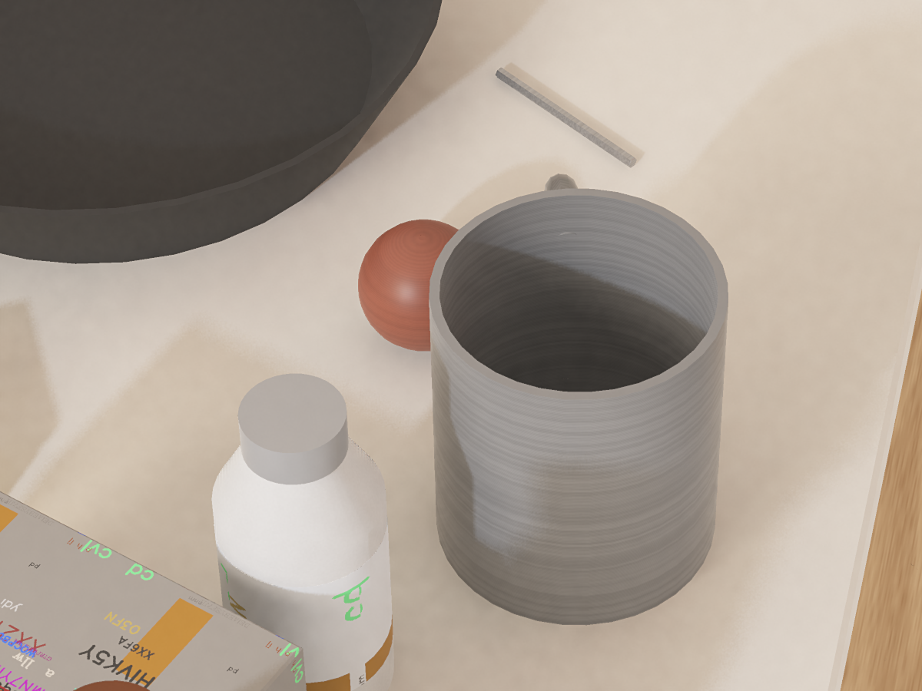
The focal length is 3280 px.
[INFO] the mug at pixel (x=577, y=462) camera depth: 94.0cm
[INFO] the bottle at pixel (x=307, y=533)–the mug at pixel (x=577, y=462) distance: 8.4cm
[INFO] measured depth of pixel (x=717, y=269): 95.7cm
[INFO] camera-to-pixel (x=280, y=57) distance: 117.1cm
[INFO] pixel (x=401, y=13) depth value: 115.7cm
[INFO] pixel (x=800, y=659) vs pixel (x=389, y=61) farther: pixel (x=389, y=61)
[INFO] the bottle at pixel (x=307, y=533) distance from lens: 90.8cm
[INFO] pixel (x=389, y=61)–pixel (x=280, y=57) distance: 4.7cm
